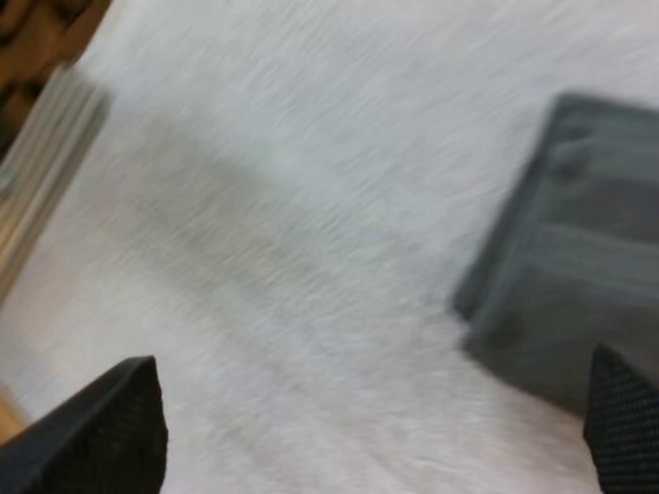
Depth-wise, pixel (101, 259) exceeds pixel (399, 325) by 14 cm.
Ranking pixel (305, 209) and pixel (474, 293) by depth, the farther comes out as pixel (305, 209).
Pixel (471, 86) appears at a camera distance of 38 cm.
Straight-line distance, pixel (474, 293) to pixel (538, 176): 7 cm.
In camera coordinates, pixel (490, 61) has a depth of 37 cm.
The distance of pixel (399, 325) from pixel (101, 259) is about 27 cm.
